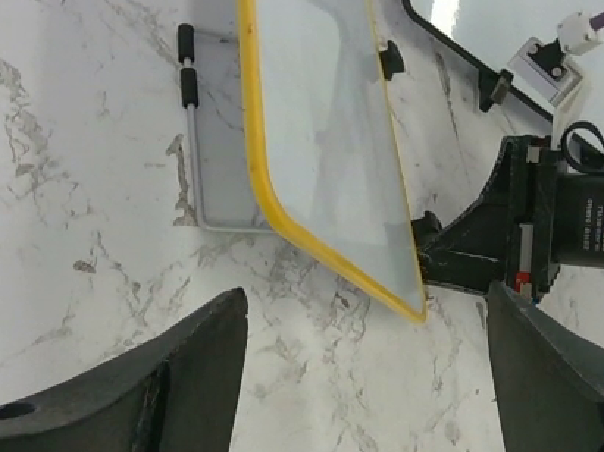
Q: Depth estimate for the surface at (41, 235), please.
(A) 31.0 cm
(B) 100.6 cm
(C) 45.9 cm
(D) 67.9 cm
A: A
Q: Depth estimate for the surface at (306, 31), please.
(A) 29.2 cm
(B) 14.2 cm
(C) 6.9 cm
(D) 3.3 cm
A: A
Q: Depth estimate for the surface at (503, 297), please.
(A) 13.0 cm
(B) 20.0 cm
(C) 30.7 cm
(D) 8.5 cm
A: A
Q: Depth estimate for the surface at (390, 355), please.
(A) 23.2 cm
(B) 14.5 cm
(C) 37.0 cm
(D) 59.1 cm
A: C
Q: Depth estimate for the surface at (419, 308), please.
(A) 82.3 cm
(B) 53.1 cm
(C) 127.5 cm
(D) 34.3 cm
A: D
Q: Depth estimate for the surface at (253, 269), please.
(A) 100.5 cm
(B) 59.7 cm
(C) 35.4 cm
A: C
